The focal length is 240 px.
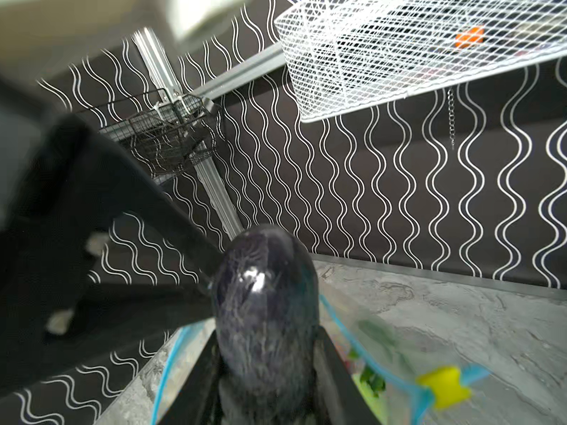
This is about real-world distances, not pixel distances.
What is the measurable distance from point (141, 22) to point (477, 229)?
474mm

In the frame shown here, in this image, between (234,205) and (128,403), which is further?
(234,205)

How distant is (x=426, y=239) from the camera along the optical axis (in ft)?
1.438

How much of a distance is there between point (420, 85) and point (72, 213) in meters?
0.252

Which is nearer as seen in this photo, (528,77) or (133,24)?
(133,24)

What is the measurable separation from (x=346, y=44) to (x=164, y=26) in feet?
0.654

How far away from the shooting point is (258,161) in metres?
0.550

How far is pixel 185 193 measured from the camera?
593mm

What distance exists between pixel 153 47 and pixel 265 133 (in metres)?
0.305

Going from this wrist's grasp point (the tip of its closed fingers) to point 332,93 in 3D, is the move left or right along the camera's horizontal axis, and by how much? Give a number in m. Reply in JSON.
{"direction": "right", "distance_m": 0.058}

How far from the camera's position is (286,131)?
0.474 m

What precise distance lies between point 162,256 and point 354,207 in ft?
1.458

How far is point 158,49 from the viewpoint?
19.51 inches

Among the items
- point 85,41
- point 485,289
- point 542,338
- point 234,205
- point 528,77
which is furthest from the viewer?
point 234,205

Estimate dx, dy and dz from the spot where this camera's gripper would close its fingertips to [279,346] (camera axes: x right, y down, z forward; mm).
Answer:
(7, -14, -29)

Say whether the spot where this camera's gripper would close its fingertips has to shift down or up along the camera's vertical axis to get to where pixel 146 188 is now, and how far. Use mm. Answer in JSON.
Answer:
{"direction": "up", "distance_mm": 55}

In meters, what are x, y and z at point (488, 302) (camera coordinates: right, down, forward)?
(0.287, 0.119, 0.360)

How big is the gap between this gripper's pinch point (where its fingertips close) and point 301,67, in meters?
0.253

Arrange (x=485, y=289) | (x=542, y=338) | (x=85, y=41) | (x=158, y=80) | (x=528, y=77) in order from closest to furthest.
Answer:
(x=85, y=41) → (x=528, y=77) → (x=542, y=338) → (x=485, y=289) → (x=158, y=80)

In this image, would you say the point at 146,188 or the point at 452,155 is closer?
the point at 146,188

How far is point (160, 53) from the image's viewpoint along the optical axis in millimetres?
499

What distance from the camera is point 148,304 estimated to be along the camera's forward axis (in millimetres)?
82

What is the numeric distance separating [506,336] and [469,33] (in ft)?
1.097

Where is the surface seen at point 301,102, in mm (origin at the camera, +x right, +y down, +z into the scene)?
(19, -121, 276)

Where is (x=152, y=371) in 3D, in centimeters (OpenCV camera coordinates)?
(-24.9, 28.2, 43.9)

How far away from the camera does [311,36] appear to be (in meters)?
0.231

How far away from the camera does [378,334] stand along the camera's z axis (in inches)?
14.21
